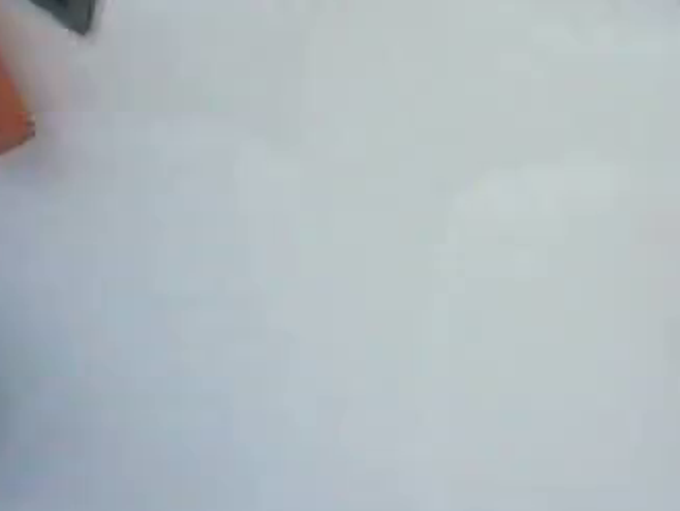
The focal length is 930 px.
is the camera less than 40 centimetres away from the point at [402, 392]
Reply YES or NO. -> YES
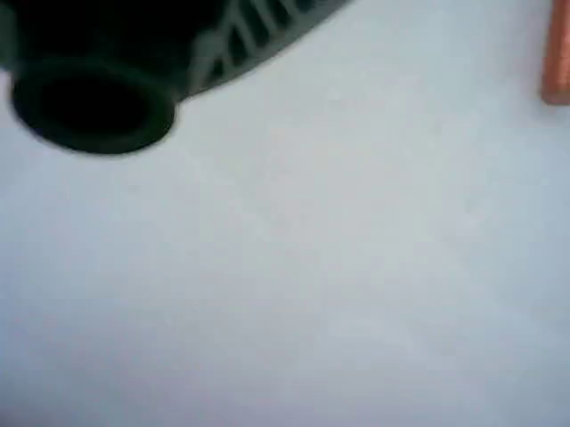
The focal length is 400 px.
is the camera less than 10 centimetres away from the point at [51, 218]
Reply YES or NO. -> NO
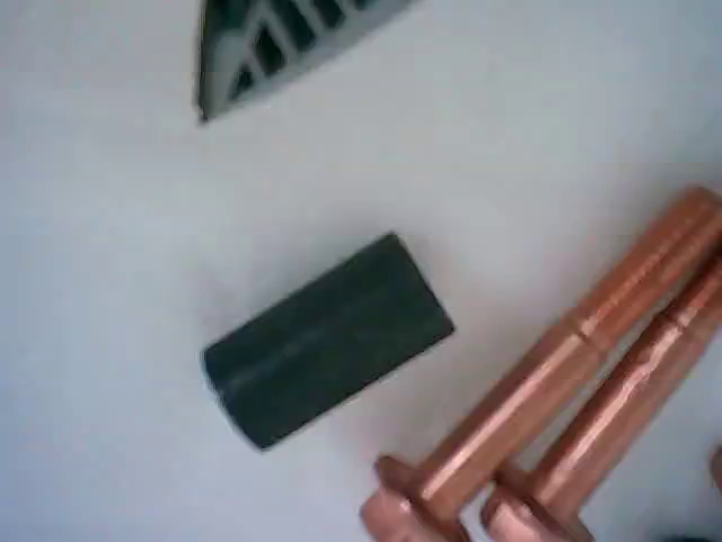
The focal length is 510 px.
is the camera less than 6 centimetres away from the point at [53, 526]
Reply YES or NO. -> NO
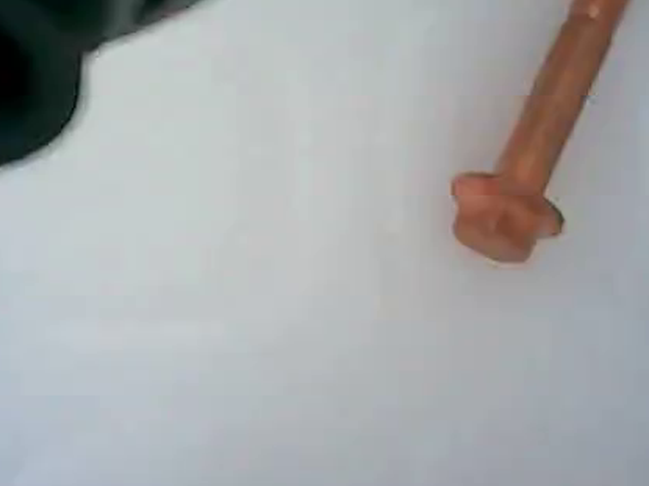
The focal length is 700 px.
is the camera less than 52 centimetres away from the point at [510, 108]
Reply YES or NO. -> YES
